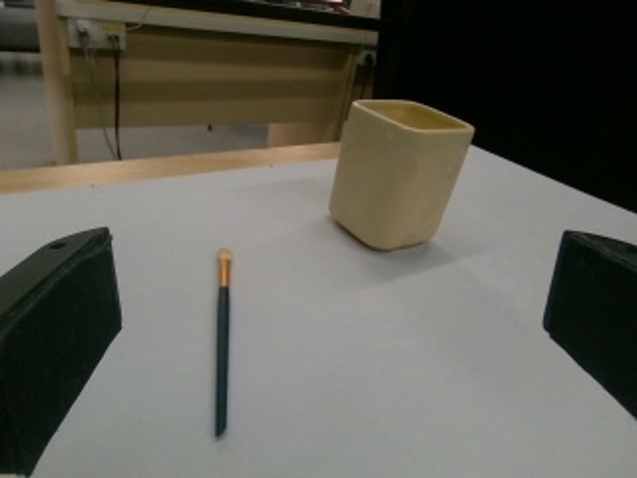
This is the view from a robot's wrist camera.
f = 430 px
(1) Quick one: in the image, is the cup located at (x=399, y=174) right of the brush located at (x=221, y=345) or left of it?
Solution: right
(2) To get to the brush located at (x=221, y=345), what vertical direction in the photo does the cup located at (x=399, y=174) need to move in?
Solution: down
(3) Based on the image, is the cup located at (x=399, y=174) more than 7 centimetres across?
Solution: yes
